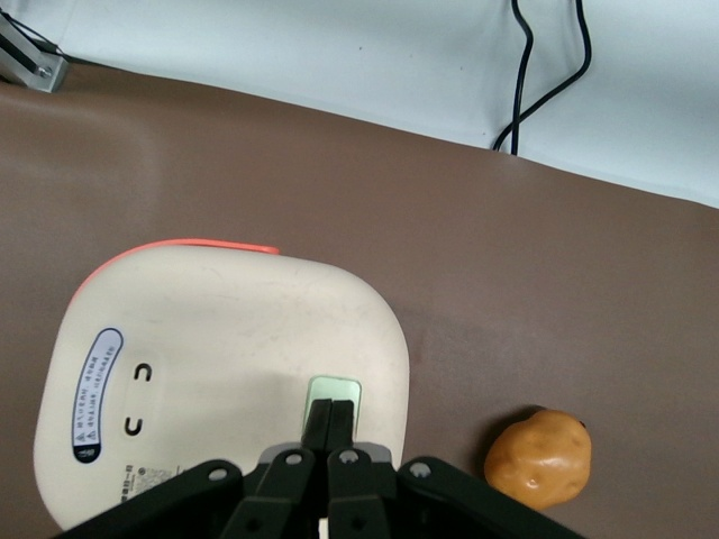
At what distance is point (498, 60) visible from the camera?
45.3 cm

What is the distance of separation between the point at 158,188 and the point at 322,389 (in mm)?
306

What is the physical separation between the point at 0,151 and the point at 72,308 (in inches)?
12.27

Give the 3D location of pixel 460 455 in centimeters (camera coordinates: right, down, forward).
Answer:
(8.6, 16.7, 38.8)

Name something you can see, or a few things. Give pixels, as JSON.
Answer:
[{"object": "small pale green button", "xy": [336, 393]}]

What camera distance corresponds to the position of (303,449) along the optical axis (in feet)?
0.386

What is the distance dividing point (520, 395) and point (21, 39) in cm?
57.3

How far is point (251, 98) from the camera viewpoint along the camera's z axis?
0.433m

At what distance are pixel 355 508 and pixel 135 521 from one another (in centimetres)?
4.5

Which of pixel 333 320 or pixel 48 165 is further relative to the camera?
pixel 48 165

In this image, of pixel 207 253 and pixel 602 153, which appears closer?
pixel 207 253

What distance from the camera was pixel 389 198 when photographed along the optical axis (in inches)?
16.59

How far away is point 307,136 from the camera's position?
16.87 inches

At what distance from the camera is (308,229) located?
416mm

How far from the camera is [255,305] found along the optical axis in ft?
0.726

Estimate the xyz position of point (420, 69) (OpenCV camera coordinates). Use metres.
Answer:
(0.059, -0.210, 0.449)

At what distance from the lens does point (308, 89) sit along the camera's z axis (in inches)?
17.44

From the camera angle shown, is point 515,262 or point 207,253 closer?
point 207,253
